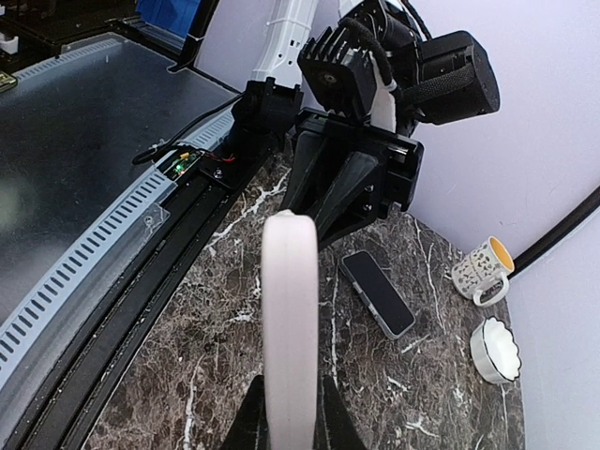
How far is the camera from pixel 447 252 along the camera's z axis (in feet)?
2.25

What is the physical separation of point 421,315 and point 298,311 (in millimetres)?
510

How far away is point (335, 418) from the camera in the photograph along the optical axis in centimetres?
6.8

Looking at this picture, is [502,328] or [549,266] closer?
[502,328]

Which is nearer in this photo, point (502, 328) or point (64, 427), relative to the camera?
point (64, 427)

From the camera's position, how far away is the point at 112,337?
0.882ft

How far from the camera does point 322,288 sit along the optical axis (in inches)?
17.41

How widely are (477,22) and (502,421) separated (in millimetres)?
755

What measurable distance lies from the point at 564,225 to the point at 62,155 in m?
1.07

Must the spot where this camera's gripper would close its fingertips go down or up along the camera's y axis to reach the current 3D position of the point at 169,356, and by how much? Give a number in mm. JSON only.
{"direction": "down", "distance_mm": 79}

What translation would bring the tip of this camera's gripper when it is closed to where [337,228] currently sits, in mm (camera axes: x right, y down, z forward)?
(31, -50, 123)

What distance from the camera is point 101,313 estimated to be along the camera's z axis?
0.910 ft

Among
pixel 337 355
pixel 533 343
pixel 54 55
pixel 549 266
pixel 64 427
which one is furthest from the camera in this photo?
pixel 549 266

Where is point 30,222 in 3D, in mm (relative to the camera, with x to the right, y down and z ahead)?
(-298, -4, 283)

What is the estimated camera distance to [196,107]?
572mm

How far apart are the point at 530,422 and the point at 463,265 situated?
1.282 ft

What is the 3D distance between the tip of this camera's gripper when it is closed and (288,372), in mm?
34

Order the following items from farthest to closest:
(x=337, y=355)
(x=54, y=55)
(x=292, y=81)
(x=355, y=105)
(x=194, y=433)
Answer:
(x=54, y=55), (x=292, y=81), (x=337, y=355), (x=194, y=433), (x=355, y=105)

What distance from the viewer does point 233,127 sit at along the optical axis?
1.608 ft

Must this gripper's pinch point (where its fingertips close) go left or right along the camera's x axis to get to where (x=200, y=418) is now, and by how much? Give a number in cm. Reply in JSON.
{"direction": "left", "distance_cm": 8.7}

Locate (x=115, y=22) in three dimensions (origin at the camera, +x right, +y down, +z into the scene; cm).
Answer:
(-46.7, -54.2, 64.8)

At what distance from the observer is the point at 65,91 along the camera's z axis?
42.9 cm

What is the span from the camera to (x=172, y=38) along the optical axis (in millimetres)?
707

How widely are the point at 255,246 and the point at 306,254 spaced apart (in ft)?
1.22

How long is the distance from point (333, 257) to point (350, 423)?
0.43 meters

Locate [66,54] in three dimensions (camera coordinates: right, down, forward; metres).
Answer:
(-0.467, -0.355, 0.488)
